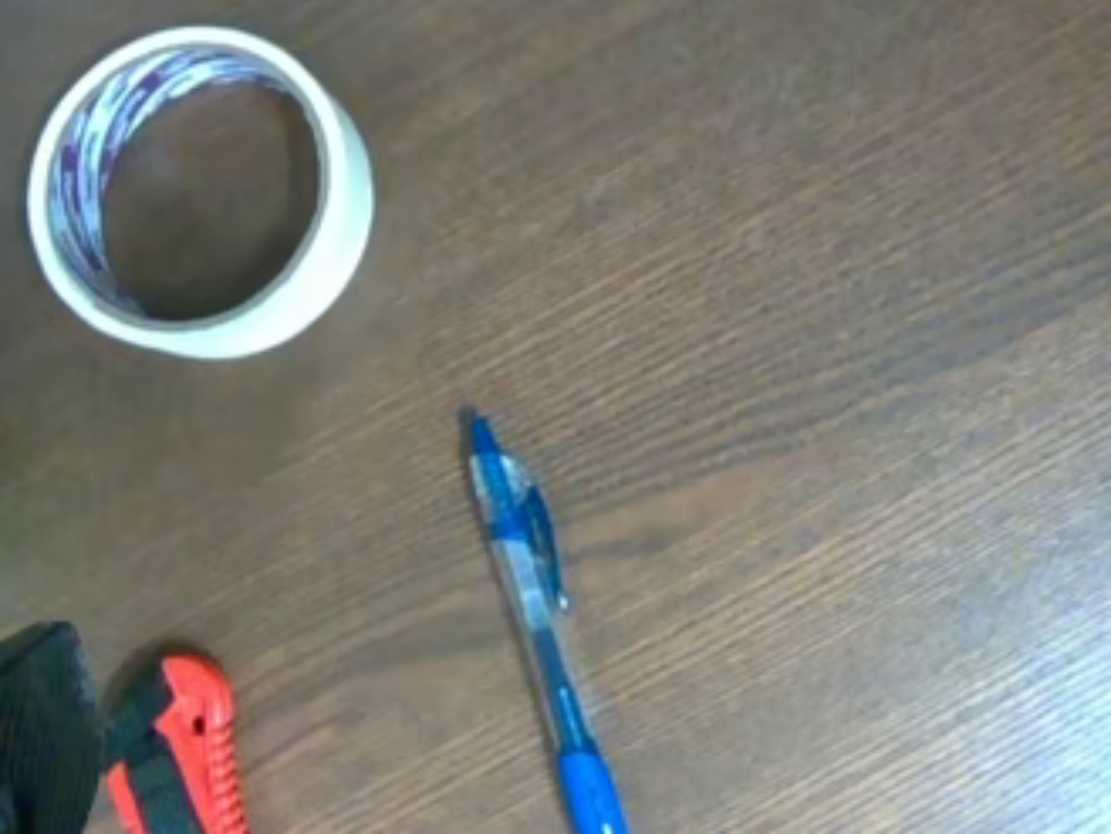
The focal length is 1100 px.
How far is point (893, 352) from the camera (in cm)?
29.7
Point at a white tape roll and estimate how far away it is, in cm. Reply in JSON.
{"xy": [197, 59], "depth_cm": 31.3}
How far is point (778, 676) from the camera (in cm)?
28.4
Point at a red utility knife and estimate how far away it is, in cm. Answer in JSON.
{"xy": [173, 720], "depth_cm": 28.6}
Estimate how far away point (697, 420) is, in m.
0.30
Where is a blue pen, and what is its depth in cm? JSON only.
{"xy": [511, 501], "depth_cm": 29.4}
